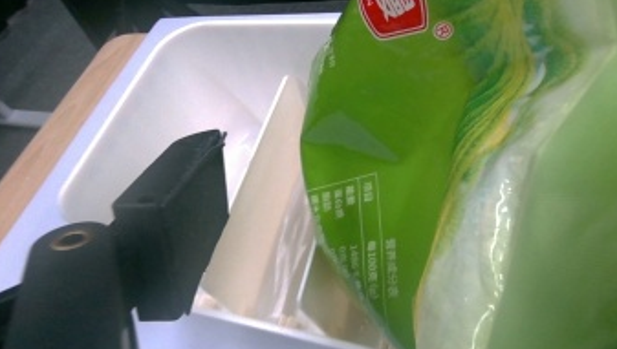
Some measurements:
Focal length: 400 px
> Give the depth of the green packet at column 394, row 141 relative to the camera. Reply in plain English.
Close to 12.7 cm.
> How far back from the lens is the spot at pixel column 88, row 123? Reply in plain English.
Roughly 36.4 cm from the viewpoint.
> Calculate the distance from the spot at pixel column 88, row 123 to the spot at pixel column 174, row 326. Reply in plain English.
About 22.8 cm, straight-line.
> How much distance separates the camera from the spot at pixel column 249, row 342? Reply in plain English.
Close to 20.8 cm.
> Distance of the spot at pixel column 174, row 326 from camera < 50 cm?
yep
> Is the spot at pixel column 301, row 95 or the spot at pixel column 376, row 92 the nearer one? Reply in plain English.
The spot at pixel column 376, row 92, I think.
